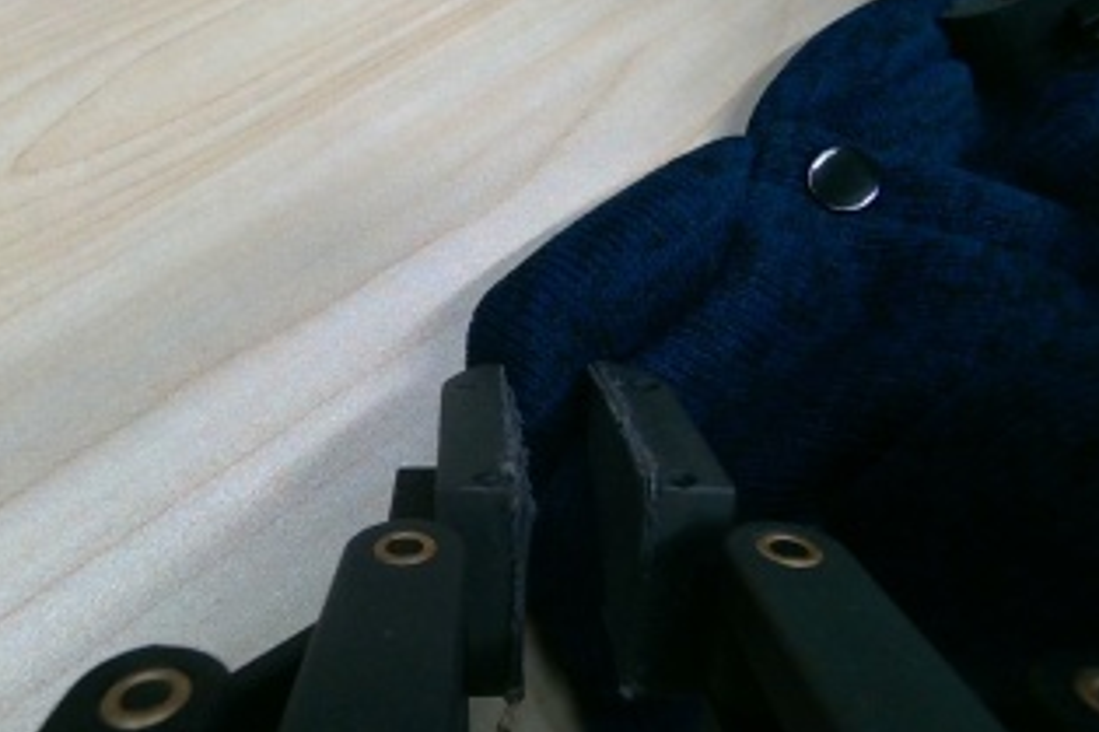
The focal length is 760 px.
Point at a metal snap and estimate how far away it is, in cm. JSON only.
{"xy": [841, 176], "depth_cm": 11.1}
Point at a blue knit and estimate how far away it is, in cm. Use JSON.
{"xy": [967, 366], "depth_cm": 9.6}
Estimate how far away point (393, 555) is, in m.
0.069
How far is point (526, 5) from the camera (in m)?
0.161
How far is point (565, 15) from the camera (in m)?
0.161
